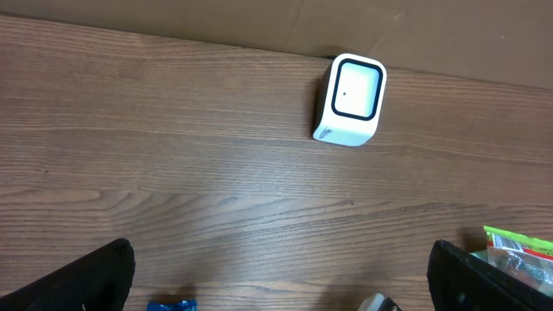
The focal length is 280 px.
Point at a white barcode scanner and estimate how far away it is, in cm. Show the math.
Location: (354, 78)
Opposite edges: (340, 144), (358, 56)
Size in pixels = √((358 - 340)² + (144 - 56)²) = 90 px
Actual size ≈ 13.8 cm
Distance = focal length · actual size / size in pixels = 280 · 13.8 / 90 = 42.9 cm
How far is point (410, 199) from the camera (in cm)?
48.0
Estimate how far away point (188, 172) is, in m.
0.413
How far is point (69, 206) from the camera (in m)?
0.370
